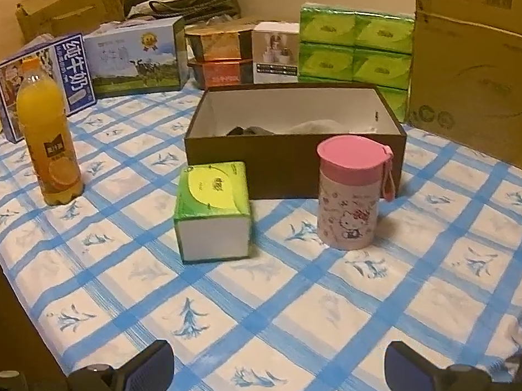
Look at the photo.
1. Which direction word would mislead someone about where the pink cup is relative to the tissue pack, right or left? Return JSON.
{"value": "left"}
2. Which direction, right or left, would you tug the pink cup to get it farther from the middle of the image? Return JSON.
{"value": "right"}
